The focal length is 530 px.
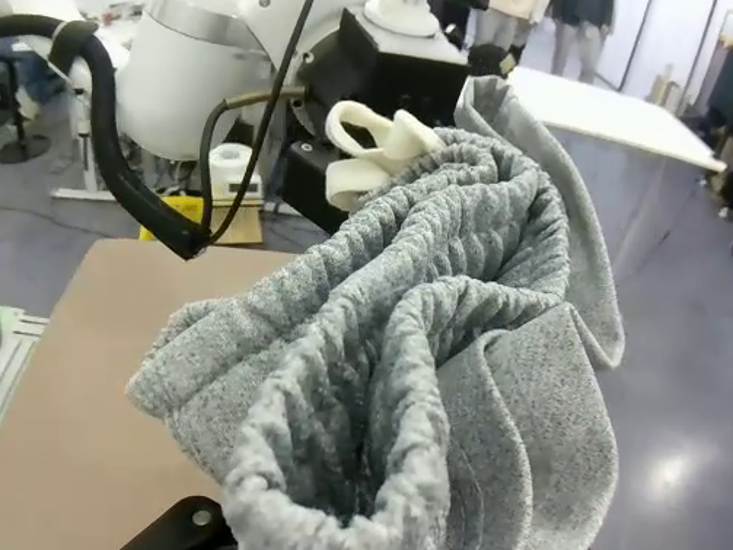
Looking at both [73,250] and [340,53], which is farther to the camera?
[73,250]

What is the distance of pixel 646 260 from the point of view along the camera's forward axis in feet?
8.407

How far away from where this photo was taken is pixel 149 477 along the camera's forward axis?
508 mm

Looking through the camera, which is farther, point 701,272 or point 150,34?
point 701,272

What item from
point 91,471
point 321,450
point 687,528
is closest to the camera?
point 321,450

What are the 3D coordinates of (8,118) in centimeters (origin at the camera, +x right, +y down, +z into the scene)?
(-243.3, -108.4, 291.7)

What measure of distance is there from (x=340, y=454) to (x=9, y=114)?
3982mm

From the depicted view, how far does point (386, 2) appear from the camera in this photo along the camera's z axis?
0.235 m

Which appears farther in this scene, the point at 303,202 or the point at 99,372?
the point at 99,372

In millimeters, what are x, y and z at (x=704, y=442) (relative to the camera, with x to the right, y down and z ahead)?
(1301, 632, 1670)

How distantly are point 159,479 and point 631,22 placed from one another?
6026 millimetres

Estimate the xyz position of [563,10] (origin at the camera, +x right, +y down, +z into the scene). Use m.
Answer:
(1.493, -2.015, 3.499)

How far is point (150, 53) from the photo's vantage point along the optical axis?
281mm

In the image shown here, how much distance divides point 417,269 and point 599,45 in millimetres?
4362

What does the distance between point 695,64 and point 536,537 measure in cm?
544.6

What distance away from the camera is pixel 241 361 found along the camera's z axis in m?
0.096

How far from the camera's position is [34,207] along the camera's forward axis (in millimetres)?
2197

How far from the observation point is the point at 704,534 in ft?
4.504

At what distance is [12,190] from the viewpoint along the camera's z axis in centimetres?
229.5

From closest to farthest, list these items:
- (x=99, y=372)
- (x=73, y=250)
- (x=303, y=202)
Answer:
(x=303, y=202), (x=99, y=372), (x=73, y=250)

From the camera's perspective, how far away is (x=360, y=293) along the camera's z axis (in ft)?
0.325

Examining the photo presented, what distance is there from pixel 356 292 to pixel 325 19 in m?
0.212

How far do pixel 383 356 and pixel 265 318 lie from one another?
2.4cm
